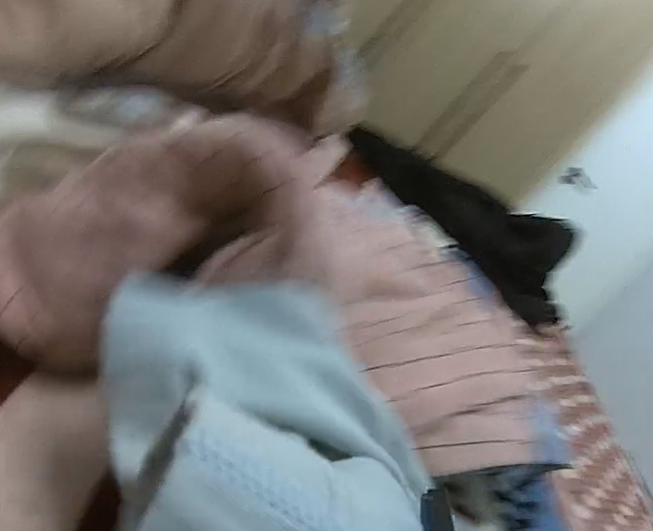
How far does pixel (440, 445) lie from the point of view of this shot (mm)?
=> 198
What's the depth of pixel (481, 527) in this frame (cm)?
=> 29.6
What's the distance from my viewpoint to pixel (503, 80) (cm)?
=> 180.0
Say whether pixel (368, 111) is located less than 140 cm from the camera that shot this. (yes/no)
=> no
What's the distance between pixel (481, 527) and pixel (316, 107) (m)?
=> 0.806
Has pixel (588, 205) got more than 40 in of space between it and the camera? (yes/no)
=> yes
